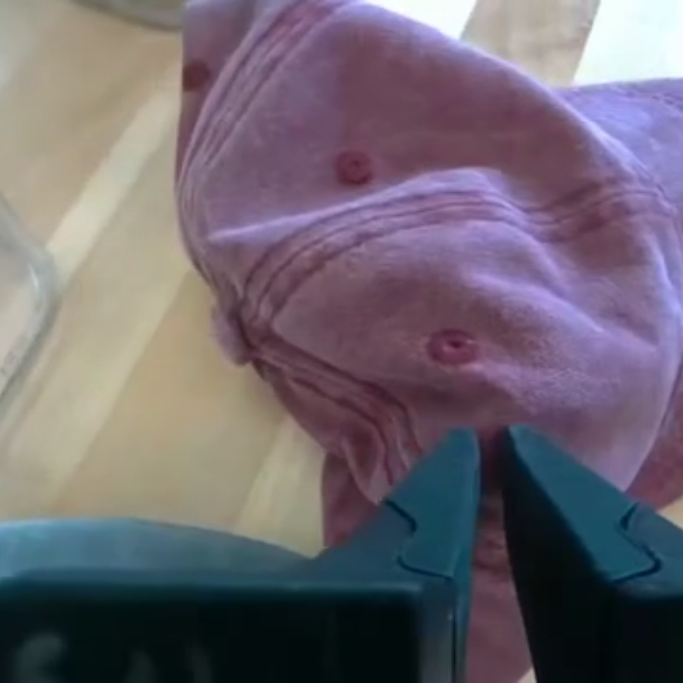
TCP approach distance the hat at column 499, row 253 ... 2.7 centimeters.
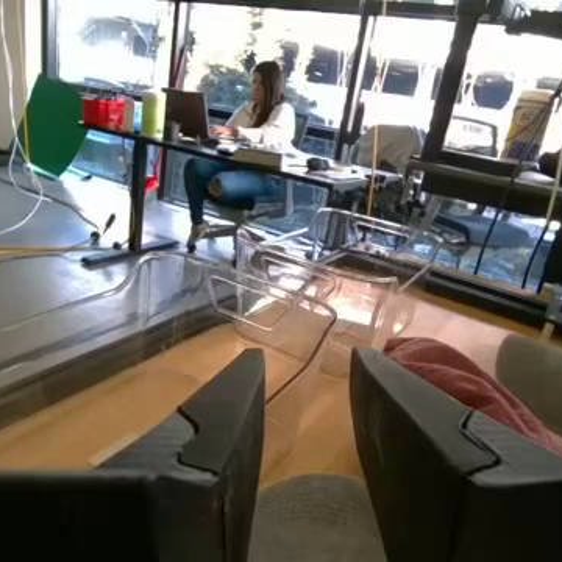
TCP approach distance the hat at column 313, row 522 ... 11.4 centimeters.
